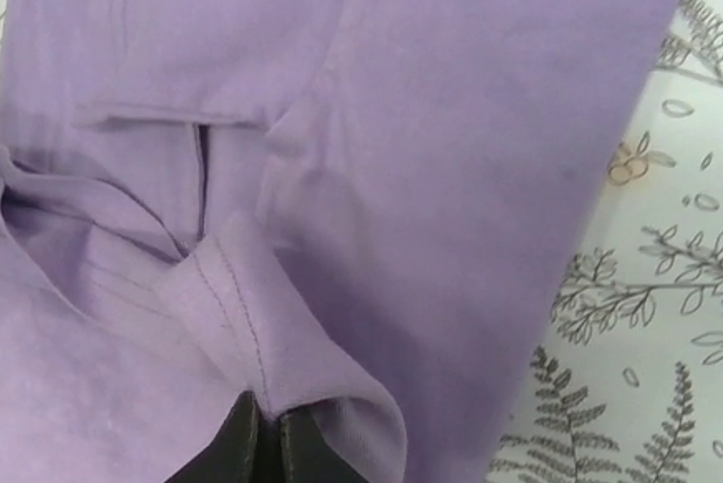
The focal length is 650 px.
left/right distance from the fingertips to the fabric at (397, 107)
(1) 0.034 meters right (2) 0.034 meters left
(1)

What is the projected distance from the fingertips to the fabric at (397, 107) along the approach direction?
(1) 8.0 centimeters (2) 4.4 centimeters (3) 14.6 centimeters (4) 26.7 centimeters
(1)

